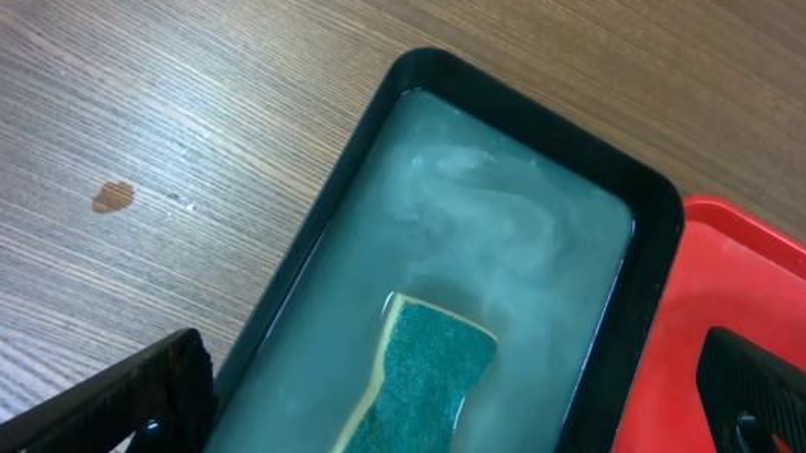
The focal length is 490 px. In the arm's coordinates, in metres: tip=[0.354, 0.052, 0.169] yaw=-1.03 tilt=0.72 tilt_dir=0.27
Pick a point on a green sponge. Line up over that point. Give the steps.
Green sponge: at (435, 348)
Where the gripper would land: (376, 319)
Error right in the image: about 0.027 m
Error up in the image: about -0.013 m
Image right, in the arm's axes = (cos(yaw), sin(yaw)) = (cos(-1.03), sin(-1.03)) = (0.515, -0.857)
Image up, in the arm's axes = (-sin(yaw), cos(yaw)) = (0.857, 0.515)
Move = error right * image right + error up * image up = 0.027 * (0.515, -0.857) + (-0.013) * (0.857, 0.515) = (0.003, -0.030) m
New position = tip + move = (0.354, 0.052) + (0.003, -0.030) = (0.357, 0.022) m
Length of the move = sqrt(0.003^2 + (-0.030)^2) = 0.030 m
Lined up before the move (within 0.02 m)? 0.030 >= 0.02, so no
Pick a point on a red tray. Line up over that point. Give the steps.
Red tray: at (753, 284)
Where the gripper would land: (376, 319)
Error right in the image: about 0.249 m
Error up in the image: about 0.022 m
Image right, in the arm's axes = (cos(yaw), sin(yaw)) = (cos(-1.03), sin(-1.03)) = (0.515, -0.857)
Image up, in the arm's axes = (-sin(yaw), cos(yaw)) = (0.857, 0.515)
Move = error right * image right + error up * image up = 0.249 * (0.515, -0.857) + 0.022 * (0.857, 0.515) = (0.147, -0.202) m
New position = tip + move = (0.354, 0.052) + (0.147, -0.202) = (0.501, -0.150) m
Length of the move = sqrt(0.147^2 + (-0.202)^2) = 0.250 m
Lined up before the move (within 0.02 m)? 0.250 >= 0.02, so no
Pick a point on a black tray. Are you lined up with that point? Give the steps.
Black tray: at (429, 70)
Where the gripper would land: (376, 319)
Error right in the image: about 0.021 m
Error up in the image: about 0.136 m
Image right, in the arm's axes = (cos(yaw), sin(yaw)) = (cos(-1.03), sin(-1.03)) = (0.515, -0.857)
Image up, in the arm's axes = (-sin(yaw), cos(yaw)) = (0.857, 0.515)
Move = error right * image right + error up * image up = 0.021 * (0.515, -0.857) + 0.136 * (0.857, 0.515) = (0.127, 0.052) m
New position = tip + move = (0.354, 0.052) + (0.127, 0.052) = (0.481, 0.104) m
Length of the move = sqrt(0.127^2 + 0.052^2) = 0.137 m
Lined up (within 0.02 m)? 0.137 >= 0.02, so no
